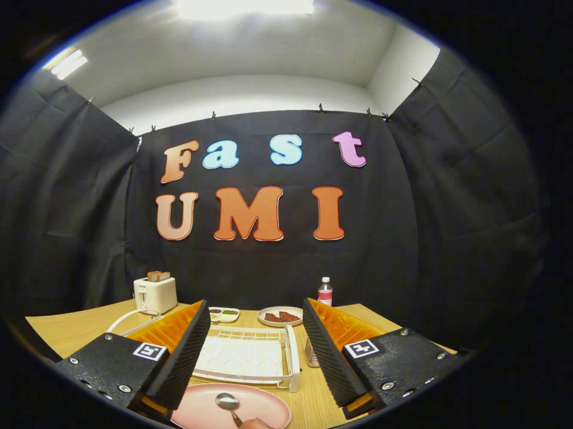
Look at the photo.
Check which of the white toaster at column 156, row 294 and the white dish rack at column 249, row 356 is farther from the camera. -> The white toaster is deeper.
Tell me how far into the scene the small divided dish at column 224, row 313 sits, measured from the camera. I need it in meters. -> About 0.695m from the camera.
I'm wondering how far the bottle at column 324, row 292 is from the spot at pixel column 304, row 240. I need it in meters. -> approx 0.316m
